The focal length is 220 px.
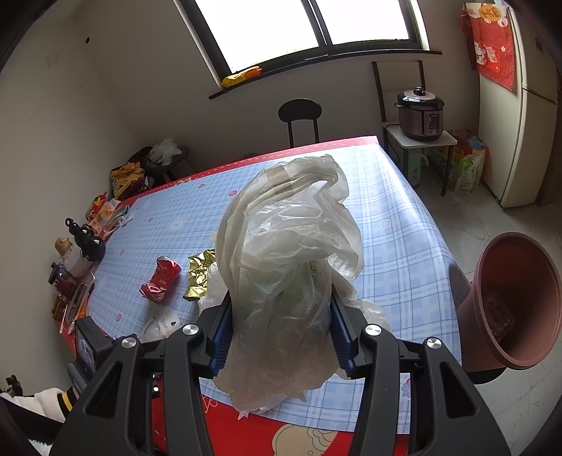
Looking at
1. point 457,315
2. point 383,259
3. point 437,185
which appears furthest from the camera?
point 437,185

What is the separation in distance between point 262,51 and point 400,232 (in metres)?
1.42

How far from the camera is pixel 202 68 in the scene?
1000 millimetres

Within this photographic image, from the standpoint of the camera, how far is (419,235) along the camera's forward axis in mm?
260

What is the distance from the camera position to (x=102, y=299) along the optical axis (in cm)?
48.1

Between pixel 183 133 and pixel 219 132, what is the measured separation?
0.28 meters

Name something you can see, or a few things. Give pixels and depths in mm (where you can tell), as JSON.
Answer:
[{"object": "brown pot", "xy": [516, 302]}, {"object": "sleeve", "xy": [42, 407]}, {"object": "plastic bag", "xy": [288, 253], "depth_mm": 87}]

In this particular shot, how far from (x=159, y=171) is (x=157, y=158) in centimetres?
10.8

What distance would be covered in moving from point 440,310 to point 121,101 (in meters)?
2.00

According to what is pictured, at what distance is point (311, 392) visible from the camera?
8.16 inches

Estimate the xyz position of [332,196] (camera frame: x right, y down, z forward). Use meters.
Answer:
(0.028, -0.020, 0.113)

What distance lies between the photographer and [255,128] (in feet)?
4.33

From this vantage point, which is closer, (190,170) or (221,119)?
(221,119)

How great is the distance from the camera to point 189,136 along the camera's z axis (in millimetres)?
1362

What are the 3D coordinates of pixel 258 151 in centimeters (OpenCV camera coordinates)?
(-15.1, -58.1, 145.8)

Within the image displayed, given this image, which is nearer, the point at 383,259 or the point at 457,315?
the point at 457,315

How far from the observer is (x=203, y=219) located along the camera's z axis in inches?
21.08

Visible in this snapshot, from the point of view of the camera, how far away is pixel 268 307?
3.41 inches
